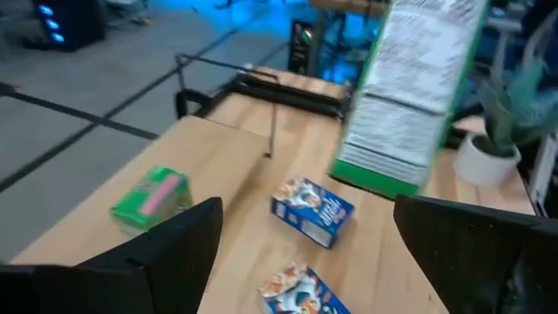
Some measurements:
The camera is separated from pixel (506, 179) by 0.59 meters.
The scene depth at pixel (44, 146) is 1.78 meters.
In camera coordinates, pixel (128, 231) has a depth of 0.29 meters.
The actual distance between pixel (148, 30) and pixel (128, 231) is close to 3.94 meters.
